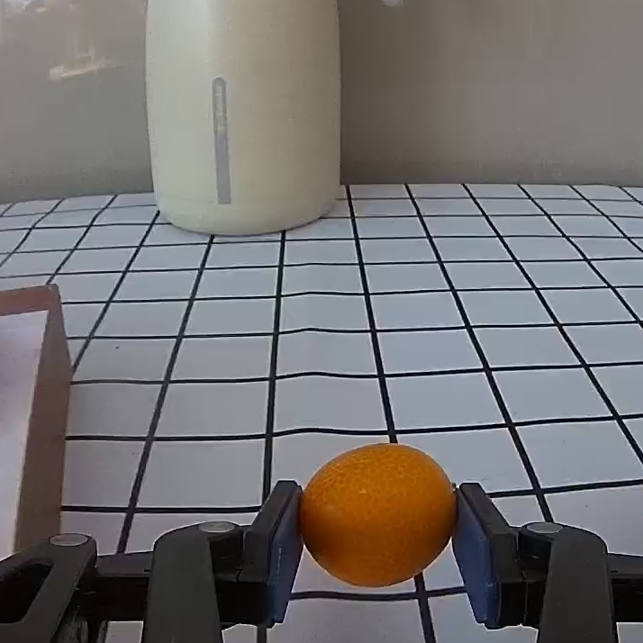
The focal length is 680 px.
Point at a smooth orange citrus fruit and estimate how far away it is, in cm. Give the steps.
Location: (378, 514)
Edge pixels: (378, 443), (378, 587)
Size in the image = 587 - 443 = 144 px
Real size ≈ 3.1 cm
Distance = focal length · real size / size in the image = 680 · 3.1 / 144 = 14.6 cm
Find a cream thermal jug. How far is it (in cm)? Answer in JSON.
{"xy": [246, 58], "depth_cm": 37.6}
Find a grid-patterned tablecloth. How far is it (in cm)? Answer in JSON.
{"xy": [561, 301], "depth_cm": 35.9}
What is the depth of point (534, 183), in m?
0.574
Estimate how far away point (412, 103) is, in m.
0.532
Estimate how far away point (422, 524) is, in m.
0.134
